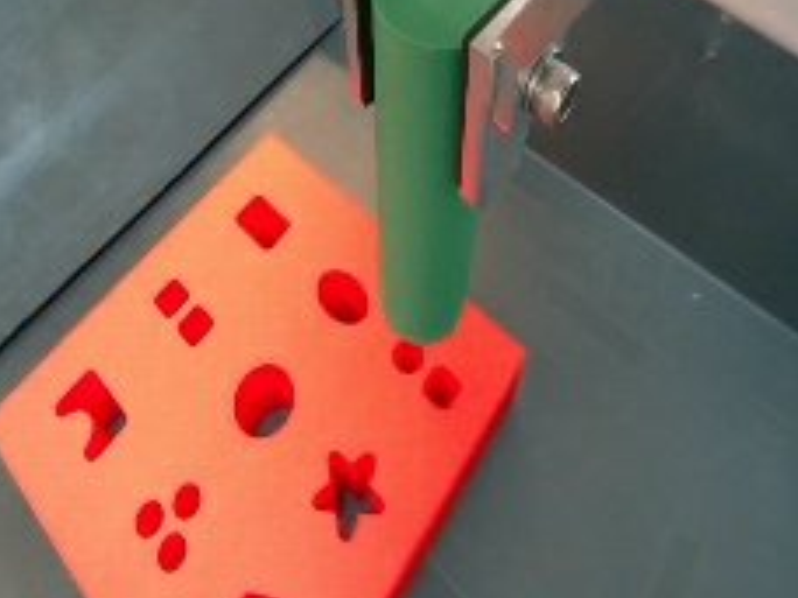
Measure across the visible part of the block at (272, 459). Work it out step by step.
Real size ≈ 23.1 cm
Opposite edges: (104, 297), (404, 586)
Apparent size = √((404 − 104)² + (586 − 297)²) = 417 px
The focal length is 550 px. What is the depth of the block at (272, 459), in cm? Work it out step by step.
Depth = focal length × real size ÷ apparent size = 550 × 23.1 ÷ 417 = 30.5 cm
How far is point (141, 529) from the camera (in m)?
0.290
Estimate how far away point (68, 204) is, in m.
0.411
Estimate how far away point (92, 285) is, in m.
0.412
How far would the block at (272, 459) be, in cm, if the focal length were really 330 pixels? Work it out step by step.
Depth = focal length × real size ÷ apparent size = 330 × 23.1 ÷ 417 = 18.3 cm
